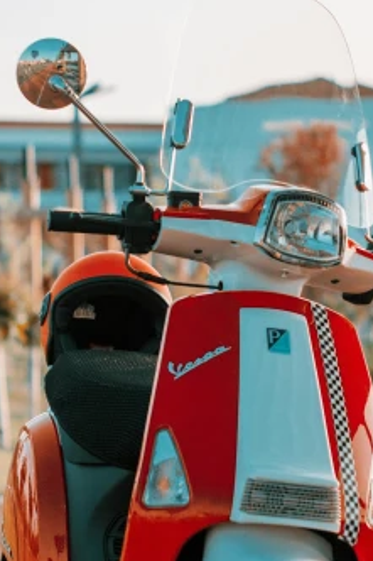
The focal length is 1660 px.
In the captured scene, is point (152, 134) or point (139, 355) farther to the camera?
point (152, 134)

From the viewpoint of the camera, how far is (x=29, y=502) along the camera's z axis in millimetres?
4909

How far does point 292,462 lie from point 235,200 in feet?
2.67

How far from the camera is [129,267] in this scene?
16.5 ft

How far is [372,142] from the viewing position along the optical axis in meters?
5.71

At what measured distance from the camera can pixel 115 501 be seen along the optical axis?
4866mm

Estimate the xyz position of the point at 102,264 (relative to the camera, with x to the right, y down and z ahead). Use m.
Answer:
(-0.27, -0.05, 5.31)

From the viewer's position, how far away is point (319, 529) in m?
4.01

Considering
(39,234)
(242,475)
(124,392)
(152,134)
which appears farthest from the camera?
(152,134)

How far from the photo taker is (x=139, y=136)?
7873 cm

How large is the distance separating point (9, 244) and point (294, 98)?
26.4m

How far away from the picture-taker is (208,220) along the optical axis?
421 cm

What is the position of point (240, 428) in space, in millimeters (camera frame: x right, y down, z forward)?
(133, 363, 4068)

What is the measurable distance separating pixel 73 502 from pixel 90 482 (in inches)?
3.2

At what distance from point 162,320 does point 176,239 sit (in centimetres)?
125

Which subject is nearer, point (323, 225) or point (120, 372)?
point (323, 225)

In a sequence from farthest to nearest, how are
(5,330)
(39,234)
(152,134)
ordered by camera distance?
(152,134) > (39,234) > (5,330)

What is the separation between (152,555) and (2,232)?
90.7ft

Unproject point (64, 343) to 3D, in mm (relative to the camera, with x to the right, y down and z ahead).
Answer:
(-389, 203, 5332)

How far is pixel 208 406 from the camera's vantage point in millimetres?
4111

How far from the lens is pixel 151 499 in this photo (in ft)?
13.3

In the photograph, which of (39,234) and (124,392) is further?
(39,234)

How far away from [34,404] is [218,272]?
16789mm
